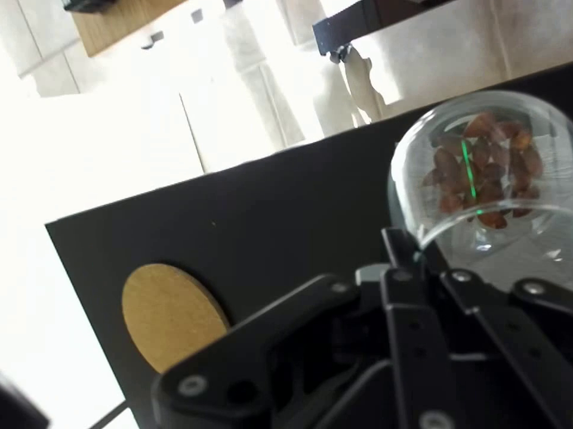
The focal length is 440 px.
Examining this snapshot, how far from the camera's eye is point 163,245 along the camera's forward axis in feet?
1.815

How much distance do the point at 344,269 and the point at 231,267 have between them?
0.142 m

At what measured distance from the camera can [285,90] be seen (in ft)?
4.012

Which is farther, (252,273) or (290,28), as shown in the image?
(290,28)

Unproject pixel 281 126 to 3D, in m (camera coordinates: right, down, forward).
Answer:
(-0.013, -0.254, 1.269)

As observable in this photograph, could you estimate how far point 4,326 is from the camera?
0.984m

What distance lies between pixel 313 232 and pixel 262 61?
0.921m

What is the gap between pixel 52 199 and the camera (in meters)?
1.085

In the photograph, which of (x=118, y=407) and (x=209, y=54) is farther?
(x=209, y=54)

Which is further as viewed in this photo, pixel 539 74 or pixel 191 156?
pixel 191 156

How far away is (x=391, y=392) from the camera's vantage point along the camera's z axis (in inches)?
3.07

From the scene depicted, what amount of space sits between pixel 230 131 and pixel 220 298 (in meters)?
0.916

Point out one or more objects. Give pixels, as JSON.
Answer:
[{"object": "glass cup", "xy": [495, 173]}]

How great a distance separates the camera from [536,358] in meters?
0.084

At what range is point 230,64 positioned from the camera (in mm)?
1295

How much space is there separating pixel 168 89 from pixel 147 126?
0.628 feet

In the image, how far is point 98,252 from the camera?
0.627m

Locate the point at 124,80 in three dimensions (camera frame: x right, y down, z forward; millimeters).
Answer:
(-547, -458, 1547)
